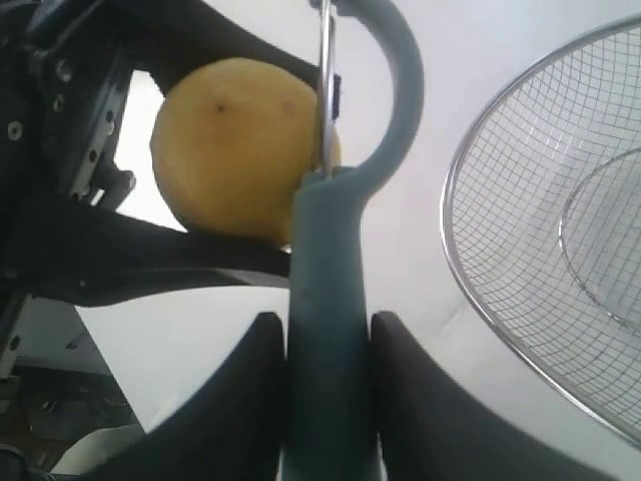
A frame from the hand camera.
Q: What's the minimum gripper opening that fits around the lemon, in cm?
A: 4.3
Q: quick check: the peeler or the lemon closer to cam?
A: peeler
